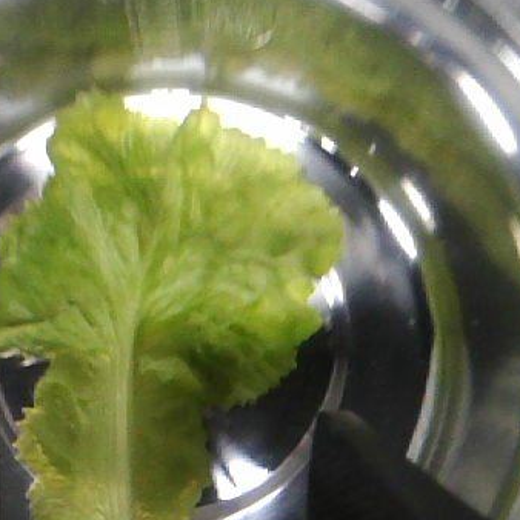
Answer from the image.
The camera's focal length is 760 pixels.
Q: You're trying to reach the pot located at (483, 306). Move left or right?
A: right
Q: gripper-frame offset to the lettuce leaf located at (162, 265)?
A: right by 7 mm; down by 22 mm; forward by 151 mm
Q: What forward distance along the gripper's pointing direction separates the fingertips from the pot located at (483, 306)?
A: approximately 99 mm
